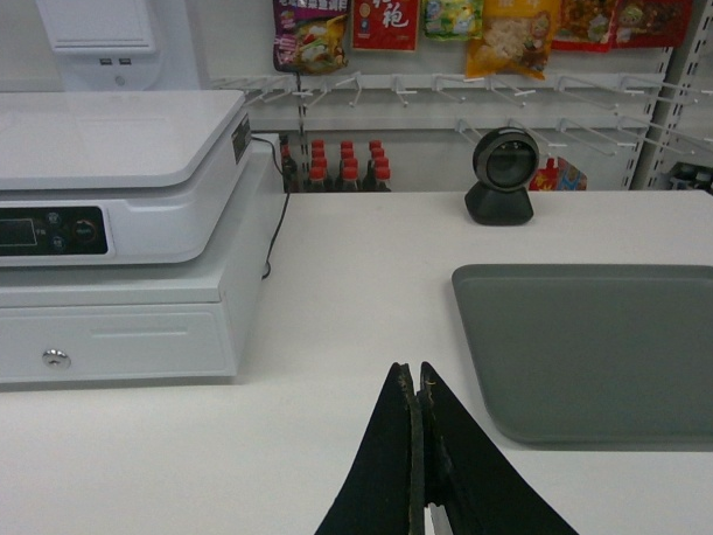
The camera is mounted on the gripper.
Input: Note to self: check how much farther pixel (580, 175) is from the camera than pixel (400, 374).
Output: by 0.904 m
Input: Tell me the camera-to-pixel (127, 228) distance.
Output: 0.348 m from the camera.
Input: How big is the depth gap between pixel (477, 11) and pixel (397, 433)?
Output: Around 0.938 m, I think.
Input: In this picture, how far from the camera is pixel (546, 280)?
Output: Roughly 0.554 m from the viewpoint.
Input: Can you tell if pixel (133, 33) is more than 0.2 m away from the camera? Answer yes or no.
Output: Yes.
